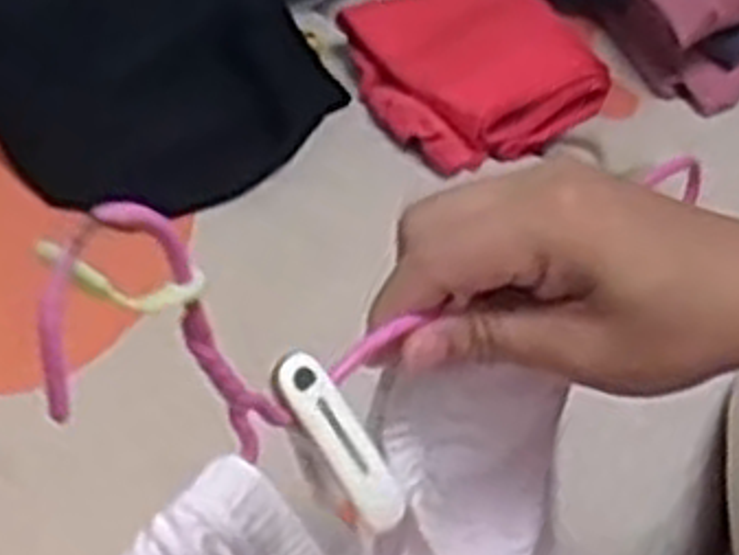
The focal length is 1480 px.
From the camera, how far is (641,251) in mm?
444

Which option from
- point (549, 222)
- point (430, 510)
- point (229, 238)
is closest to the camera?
point (549, 222)

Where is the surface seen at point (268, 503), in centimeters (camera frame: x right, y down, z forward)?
(-2.9, 6.6, 42.8)

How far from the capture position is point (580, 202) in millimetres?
445

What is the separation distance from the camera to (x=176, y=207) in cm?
85.7

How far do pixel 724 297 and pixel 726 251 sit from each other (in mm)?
18

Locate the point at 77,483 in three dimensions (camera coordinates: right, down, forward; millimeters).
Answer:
(-145, 103, 730)

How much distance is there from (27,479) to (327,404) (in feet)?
1.130

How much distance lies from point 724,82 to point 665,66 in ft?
0.115

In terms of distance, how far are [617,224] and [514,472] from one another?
12.1 centimetres

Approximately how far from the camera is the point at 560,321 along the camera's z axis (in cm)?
45.0

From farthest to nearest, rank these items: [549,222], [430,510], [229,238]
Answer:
[229,238], [430,510], [549,222]

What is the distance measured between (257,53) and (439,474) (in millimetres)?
407

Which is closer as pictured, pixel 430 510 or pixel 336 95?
pixel 430 510

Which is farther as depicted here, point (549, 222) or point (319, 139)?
point (319, 139)

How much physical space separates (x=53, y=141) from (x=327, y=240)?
0.172 m

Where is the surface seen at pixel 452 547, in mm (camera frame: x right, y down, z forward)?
(30, 96, 526)

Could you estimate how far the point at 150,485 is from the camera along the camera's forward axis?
0.735 metres

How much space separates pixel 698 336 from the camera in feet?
1.461

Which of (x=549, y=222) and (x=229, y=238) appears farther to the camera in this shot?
(x=229, y=238)

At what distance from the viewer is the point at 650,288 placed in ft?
1.445

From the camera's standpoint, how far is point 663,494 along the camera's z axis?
0.771 metres

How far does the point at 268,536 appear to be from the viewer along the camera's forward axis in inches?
17.09
